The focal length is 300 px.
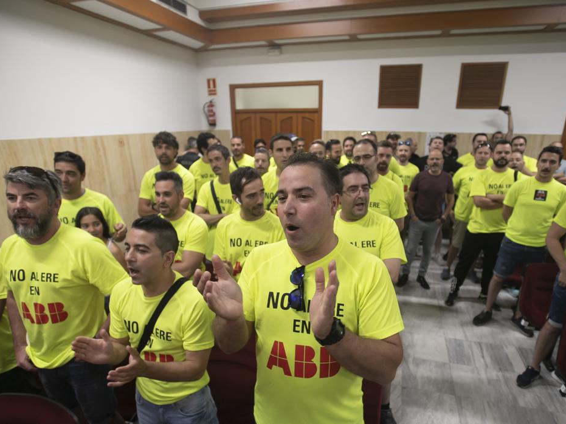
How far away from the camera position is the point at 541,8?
5.15 meters

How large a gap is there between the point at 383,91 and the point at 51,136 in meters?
6.45

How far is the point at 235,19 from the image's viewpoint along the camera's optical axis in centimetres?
702

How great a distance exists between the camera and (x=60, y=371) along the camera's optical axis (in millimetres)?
1882

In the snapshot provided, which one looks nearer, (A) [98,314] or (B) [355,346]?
(B) [355,346]

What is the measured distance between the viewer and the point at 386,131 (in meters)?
7.06

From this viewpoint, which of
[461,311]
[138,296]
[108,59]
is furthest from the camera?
[108,59]

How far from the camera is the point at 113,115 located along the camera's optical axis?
578cm

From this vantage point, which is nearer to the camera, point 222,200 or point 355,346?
point 355,346

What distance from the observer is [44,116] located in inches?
184

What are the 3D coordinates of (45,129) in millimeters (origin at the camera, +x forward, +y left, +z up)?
(4698, 3539, 1246)

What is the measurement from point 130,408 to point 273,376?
161cm

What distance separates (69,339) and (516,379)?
3.50 metres

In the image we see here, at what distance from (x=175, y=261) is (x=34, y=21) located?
4.47m

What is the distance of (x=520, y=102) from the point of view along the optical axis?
238 inches

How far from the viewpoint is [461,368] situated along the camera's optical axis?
8.96 feet

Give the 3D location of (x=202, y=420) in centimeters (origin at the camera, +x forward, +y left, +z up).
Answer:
(159, 41, -109)

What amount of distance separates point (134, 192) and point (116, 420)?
16.8 ft

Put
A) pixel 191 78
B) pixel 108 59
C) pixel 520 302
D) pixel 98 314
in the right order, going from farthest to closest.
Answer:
pixel 191 78, pixel 108 59, pixel 520 302, pixel 98 314

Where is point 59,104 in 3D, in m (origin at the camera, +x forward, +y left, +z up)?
(4.85, 3.45, 1.68)

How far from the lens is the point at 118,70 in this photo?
577 centimetres

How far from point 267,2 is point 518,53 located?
17.5ft

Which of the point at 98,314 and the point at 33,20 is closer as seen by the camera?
the point at 98,314
